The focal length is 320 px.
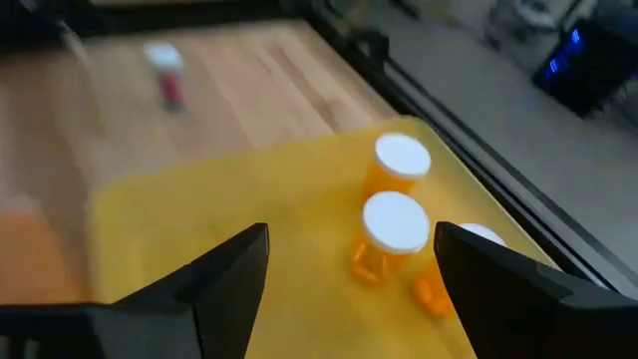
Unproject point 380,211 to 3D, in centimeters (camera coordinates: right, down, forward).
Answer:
(3.3, 2.0, 20.6)

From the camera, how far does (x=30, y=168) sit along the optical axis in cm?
26.0

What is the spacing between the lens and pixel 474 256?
0.08 m

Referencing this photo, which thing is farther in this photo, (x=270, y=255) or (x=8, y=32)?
(x=8, y=32)

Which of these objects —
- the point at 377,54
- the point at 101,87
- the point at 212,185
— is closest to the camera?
the point at 212,185

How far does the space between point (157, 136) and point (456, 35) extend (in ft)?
9.69

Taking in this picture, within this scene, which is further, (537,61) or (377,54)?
(537,61)

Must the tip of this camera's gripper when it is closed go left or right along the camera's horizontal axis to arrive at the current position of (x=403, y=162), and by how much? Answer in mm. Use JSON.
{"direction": "right", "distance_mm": 45}

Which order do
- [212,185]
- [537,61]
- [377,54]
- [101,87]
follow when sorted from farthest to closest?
[537,61]
[377,54]
[101,87]
[212,185]

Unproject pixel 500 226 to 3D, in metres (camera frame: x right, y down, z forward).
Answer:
(0.137, 0.036, 0.256)

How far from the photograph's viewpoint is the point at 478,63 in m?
2.46

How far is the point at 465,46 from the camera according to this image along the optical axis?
8.582 ft

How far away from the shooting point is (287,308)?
223mm

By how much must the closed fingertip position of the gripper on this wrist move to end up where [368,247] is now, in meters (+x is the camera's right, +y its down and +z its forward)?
(0.016, 0.026, 0.105)

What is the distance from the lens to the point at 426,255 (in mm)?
268

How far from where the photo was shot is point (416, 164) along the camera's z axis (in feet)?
0.79

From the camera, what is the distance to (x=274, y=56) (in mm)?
429

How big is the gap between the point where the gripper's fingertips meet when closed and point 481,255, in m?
0.04

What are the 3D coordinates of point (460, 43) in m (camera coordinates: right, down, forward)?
(1.075, -1.122, 2.628)

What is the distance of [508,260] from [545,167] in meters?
2.10

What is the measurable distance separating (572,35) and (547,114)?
1.903ft

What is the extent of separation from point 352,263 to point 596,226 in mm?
1866

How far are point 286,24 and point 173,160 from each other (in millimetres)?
305

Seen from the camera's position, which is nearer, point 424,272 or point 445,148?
point 424,272

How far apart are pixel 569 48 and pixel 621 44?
0.27 meters

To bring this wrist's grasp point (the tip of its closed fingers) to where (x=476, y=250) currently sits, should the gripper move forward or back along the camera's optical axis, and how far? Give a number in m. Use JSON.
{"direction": "back", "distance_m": 0.027}

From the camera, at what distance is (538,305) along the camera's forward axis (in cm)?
6.1
